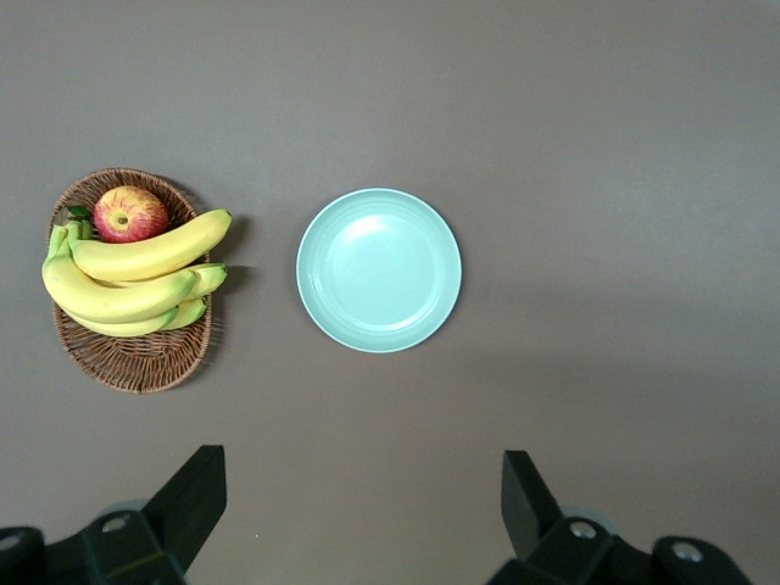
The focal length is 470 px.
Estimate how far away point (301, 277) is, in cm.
57.6
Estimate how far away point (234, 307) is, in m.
0.61
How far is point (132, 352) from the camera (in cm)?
61.9
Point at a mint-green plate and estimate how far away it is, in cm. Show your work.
Pixel: (378, 271)
Edge pixels: (359, 192), (398, 350)
Size in the image = √((398 - 359)² + (350 - 192)²) = 163 px
Actual size ≈ 19.8 cm
Depth = focal length × actual size / size in the image = 470 × 19.8 / 163 = 57.1 cm
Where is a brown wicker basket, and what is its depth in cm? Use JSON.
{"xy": [152, 362], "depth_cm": 61.7}
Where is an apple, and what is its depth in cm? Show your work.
Pixel: (128, 213)
Edge pixels: (130, 187), (130, 241)
Size in the image = 241 - 187 = 54 px
Actual size ≈ 6.2 cm
Depth = focal length × actual size / size in the image = 470 × 6.2 / 54 = 54.0 cm
